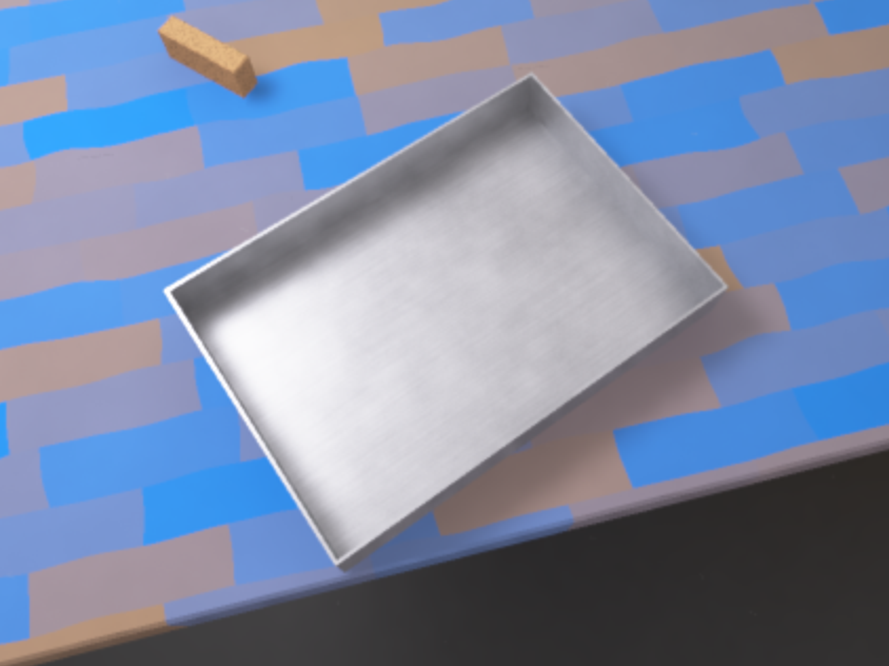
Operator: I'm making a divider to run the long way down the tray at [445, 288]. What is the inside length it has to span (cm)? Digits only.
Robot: 22.3
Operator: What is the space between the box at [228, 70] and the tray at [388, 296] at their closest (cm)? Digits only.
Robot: 10.0
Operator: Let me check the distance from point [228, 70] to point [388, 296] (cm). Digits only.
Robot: 16.0
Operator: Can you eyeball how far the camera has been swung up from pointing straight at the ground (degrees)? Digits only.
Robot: 21
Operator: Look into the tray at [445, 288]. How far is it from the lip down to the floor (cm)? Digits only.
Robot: 2.9
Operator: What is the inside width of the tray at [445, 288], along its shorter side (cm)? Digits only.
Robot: 15.5
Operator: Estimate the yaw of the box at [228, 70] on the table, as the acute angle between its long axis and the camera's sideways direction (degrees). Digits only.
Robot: 33
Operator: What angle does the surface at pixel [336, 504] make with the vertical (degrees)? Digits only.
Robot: 90
